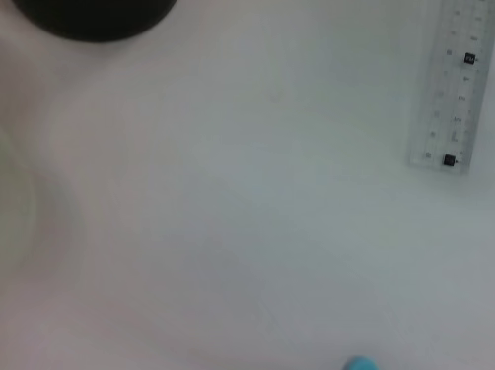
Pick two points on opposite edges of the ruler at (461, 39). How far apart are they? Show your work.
Actual size ~ 2.9 cm
Edges: (436, 35), (493, 45)
Size in pixels = sqrt((493 - 436)**2 + (45 - 35)**2) = 58 px
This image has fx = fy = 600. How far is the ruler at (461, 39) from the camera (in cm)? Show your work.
Distance from the camera = focal length * actual size / size in pixels = 600 * 2.9 / 58 = 30.0 cm
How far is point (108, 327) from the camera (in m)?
0.24
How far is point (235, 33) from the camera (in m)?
0.27
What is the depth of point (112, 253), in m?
0.25
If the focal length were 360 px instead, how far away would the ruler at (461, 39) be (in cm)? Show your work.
Distance from the camera = focal length * actual size / size in pixels = 360 * 2.9 / 58 = 18.0 cm
